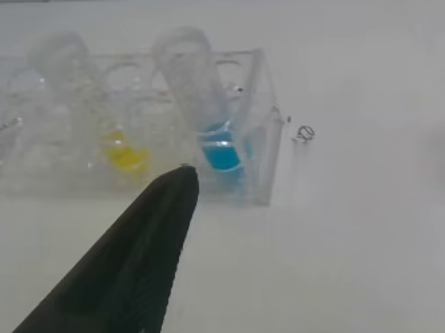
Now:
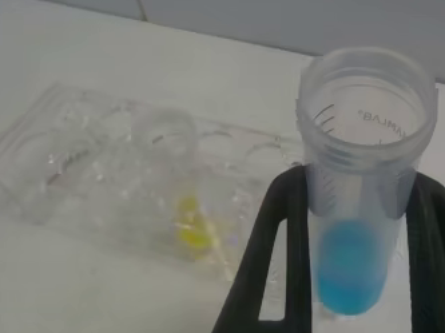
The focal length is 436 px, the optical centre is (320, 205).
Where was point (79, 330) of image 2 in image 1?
[41, 267]
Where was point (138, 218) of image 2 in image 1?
[75, 165]
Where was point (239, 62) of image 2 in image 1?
[145, 15]
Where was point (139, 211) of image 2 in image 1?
[75, 159]
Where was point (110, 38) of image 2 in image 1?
[17, 21]
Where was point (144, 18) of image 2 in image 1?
out of view
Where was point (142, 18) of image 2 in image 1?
out of view
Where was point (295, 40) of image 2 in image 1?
out of view
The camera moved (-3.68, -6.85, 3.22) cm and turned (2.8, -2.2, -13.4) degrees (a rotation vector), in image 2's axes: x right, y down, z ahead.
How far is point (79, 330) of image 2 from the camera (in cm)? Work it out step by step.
In image 1: (41, 267)
Lens distortion: small
With the camera's turn undone = (41, 267) rotated by (-2.8, 2.2, 13.4) degrees = (54, 224)
Parallax in y = 224 - 330 = -106 px
Pixels from centre = 224 - 205 = 19 px
Depth = (focal length × move down - pixels from centre × move ahead) / parallax = (436 × (-6.85) - 19 × 3.22) / (-106) = (-2986.6 - 61.18) / (-106) = -3047.78 / (-106) = 28.8 cm
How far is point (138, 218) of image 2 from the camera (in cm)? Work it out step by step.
In image 1: (75, 165)
Lens distortion: small
With the camera's turn undone = (75, 165) rotated by (-2.8, 2.2, 13.4) degrees = (111, 135)
Parallax in y = 135 - 218 = -83 px
Pixels from centre = 135 - 205 = -70 px
Depth = (focal length × move down - pixels from centre × move ahead) / parallax = (436 × (-6.85) - (-70) × 3.22) / (-83) = (-2986.6 - (-225.4)) / (-83) = -2761.2 / (-83) = 33.3 cm
